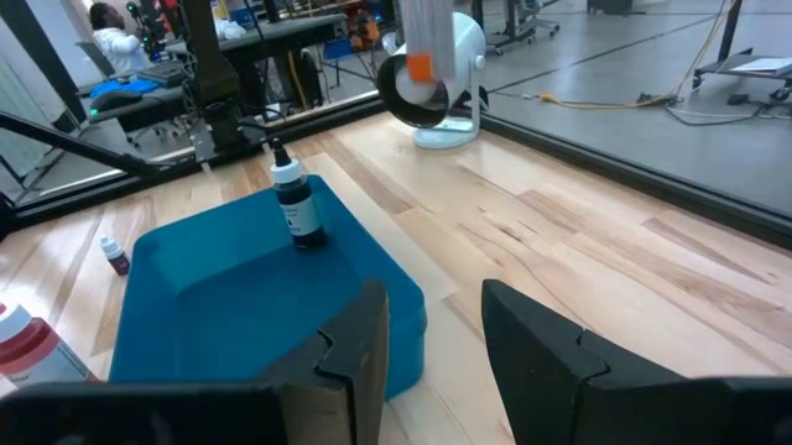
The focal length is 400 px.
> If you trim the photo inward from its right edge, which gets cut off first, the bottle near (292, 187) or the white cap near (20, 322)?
The bottle
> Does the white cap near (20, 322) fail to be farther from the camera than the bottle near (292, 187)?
Yes
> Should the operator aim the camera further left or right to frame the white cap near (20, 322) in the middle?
Left
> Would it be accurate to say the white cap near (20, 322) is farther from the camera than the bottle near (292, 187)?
No
